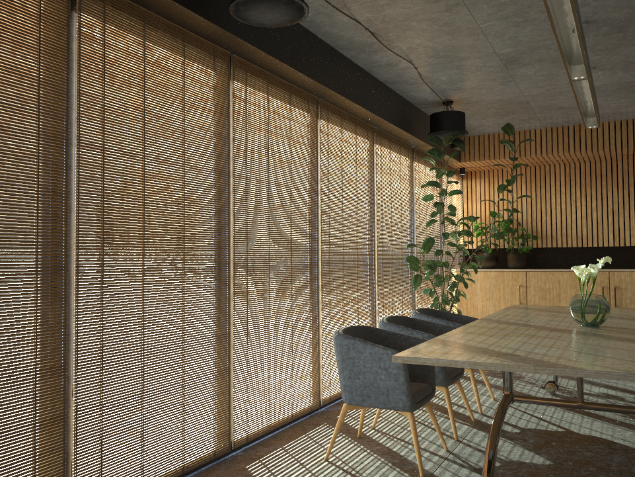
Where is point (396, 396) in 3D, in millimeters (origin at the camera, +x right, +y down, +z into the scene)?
(543, 1091, 4059)

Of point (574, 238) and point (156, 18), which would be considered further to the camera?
point (574, 238)

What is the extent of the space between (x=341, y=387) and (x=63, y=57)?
2.82 meters

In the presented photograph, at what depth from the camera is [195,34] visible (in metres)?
4.14

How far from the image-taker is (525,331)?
4323 millimetres

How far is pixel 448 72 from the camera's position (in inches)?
252

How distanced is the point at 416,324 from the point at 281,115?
2.30 meters

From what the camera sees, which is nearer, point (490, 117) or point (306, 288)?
point (306, 288)

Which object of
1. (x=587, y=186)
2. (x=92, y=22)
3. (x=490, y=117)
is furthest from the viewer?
(x=587, y=186)

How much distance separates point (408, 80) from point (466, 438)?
12.8ft

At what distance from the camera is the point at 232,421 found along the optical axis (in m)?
4.48

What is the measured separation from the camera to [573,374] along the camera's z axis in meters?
2.85

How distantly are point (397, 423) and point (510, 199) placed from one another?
20.9ft

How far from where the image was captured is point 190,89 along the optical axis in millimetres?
4101

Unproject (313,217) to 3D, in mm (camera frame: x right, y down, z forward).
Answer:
(-38, -198, 5672)

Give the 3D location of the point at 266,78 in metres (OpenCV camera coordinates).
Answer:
(-0.43, -1.36, 4.98)

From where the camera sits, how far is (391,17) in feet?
16.1

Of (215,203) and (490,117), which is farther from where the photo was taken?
(490,117)

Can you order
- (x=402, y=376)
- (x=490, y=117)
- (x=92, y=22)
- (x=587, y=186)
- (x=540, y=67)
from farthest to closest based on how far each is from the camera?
1. (x=587, y=186)
2. (x=490, y=117)
3. (x=540, y=67)
4. (x=402, y=376)
5. (x=92, y=22)

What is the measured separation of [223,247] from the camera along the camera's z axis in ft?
14.8

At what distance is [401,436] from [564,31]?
3276 mm

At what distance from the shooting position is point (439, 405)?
5.86m

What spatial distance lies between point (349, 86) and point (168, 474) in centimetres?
393
